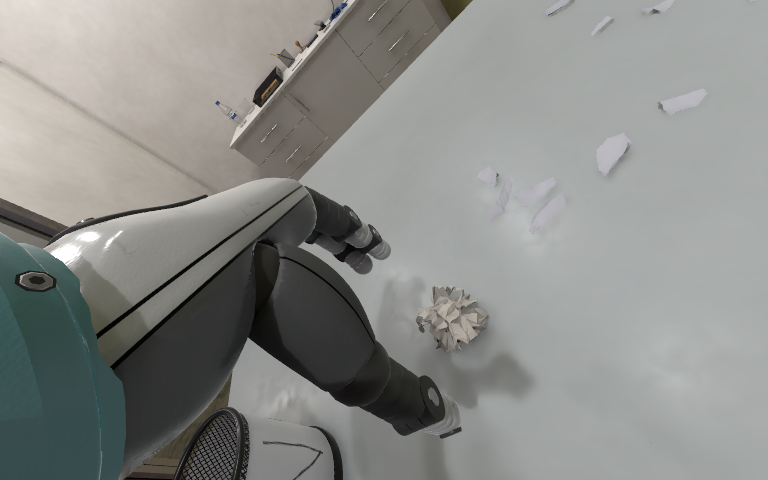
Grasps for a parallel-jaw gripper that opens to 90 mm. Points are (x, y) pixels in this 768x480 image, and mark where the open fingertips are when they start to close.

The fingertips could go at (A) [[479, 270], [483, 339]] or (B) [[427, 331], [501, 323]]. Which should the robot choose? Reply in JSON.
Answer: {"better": "B", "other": "finger_hits_object"}

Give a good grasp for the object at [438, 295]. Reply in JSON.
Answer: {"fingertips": [[422, 356], [487, 284]]}

